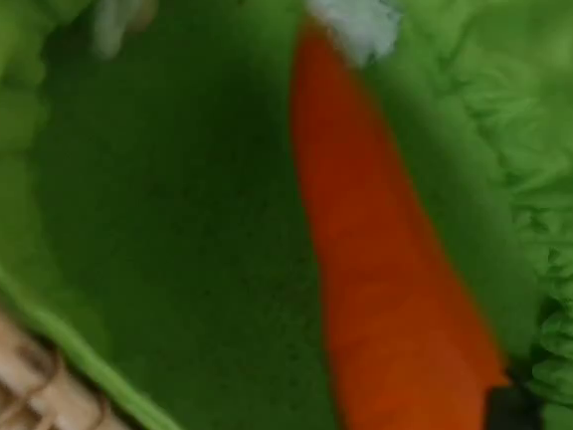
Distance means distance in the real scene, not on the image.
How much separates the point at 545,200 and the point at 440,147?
39mm

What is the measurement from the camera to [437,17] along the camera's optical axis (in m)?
0.25

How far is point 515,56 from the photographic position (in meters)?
0.24

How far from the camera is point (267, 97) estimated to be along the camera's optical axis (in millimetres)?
250

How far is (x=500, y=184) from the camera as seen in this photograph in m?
0.29

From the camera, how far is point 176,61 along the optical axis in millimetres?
236

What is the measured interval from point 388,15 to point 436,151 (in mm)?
49

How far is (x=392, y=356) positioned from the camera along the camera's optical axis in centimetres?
22.8

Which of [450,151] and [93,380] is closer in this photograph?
[93,380]

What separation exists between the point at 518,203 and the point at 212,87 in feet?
0.37

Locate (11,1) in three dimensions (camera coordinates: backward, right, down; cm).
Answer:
(-15.2, -4.3, -3.4)

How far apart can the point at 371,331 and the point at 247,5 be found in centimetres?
9.3

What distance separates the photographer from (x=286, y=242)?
25.5cm

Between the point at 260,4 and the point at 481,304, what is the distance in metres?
0.12

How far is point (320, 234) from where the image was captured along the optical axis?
0.783ft

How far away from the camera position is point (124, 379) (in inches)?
5.40

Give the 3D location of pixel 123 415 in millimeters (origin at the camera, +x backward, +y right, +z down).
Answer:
(-140, -24, 30)

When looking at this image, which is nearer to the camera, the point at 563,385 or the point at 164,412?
the point at 164,412

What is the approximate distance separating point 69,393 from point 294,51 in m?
0.14

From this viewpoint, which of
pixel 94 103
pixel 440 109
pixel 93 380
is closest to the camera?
pixel 93 380

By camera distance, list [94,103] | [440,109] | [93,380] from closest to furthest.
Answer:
1. [93,380]
2. [94,103]
3. [440,109]

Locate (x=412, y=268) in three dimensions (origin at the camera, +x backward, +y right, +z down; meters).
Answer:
(-0.232, 0.033, 0.014)

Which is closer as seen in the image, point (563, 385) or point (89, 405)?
point (89, 405)
